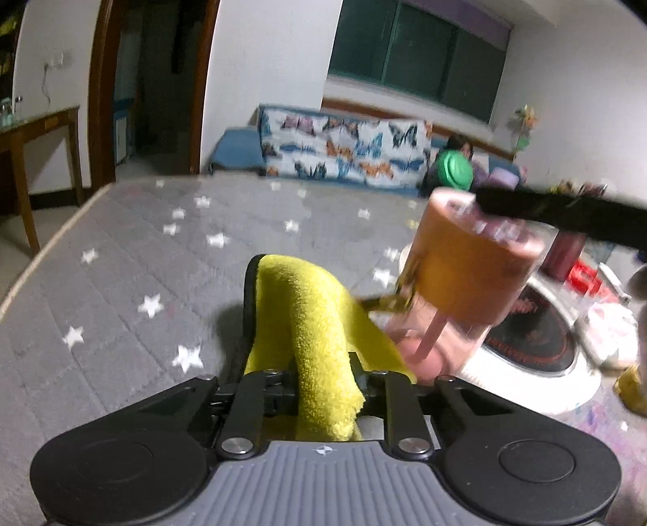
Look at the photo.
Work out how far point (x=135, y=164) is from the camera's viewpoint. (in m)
2.65 m.

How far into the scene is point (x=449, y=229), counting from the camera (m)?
0.15 m.

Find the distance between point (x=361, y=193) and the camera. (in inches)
22 in.

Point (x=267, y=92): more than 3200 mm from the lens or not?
No.

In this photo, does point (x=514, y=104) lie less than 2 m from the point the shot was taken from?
No.

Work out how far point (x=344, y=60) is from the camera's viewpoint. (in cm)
232 cm.

